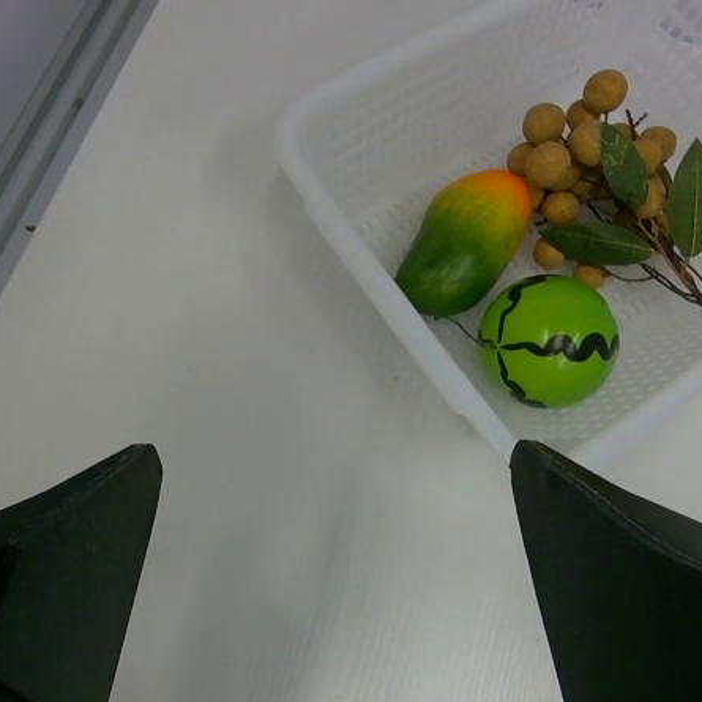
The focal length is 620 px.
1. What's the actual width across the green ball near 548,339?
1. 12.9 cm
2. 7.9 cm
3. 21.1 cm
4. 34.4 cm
2. 7.9 cm
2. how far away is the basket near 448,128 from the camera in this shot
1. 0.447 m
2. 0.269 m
1. 0.447 m
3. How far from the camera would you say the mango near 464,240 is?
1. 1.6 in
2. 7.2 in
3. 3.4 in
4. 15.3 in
4. 15.3 in
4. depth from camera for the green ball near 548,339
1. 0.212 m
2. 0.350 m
2. 0.350 m
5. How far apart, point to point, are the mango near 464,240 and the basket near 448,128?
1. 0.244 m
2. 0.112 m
2. 0.112 m
